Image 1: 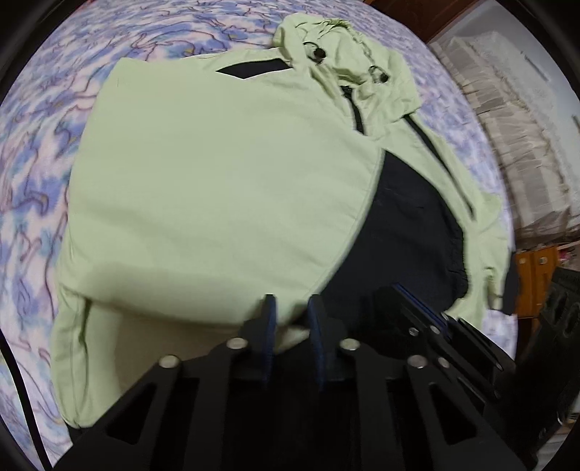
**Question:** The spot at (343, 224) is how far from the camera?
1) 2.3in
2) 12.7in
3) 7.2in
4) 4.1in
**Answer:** 3)

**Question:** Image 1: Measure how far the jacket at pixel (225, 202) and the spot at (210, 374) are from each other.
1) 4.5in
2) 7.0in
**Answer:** 1)

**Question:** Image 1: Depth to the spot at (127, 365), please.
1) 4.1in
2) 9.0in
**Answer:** 1)

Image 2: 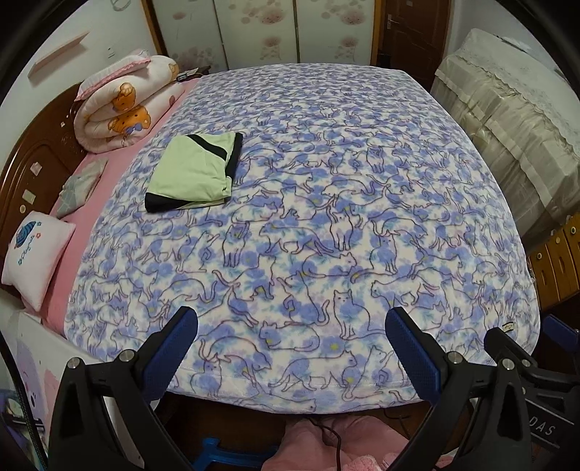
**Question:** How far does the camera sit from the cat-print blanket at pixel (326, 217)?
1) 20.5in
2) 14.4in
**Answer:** 1)

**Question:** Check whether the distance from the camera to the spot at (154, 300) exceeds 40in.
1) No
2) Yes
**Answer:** 1)

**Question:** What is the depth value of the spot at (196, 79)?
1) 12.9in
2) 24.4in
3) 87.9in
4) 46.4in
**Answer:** 4)

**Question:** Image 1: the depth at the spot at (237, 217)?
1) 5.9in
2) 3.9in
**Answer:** 1)

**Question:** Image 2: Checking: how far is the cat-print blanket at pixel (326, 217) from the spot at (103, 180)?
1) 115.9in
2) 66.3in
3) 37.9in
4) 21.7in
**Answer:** 3)

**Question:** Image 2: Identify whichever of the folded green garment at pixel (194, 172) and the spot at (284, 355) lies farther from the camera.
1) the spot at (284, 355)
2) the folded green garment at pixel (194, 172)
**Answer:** 2)

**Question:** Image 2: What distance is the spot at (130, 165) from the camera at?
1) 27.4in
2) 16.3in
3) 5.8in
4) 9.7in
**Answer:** 1)

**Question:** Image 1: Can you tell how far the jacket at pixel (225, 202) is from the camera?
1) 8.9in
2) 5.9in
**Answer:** 2)

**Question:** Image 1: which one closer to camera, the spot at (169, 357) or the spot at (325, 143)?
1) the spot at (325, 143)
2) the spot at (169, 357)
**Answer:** 2)

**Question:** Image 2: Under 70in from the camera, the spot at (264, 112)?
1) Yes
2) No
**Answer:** 1)

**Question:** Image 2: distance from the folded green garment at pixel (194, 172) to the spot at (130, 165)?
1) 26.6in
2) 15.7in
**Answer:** 2)

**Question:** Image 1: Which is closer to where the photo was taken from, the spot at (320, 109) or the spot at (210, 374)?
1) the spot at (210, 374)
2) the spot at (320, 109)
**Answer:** 1)

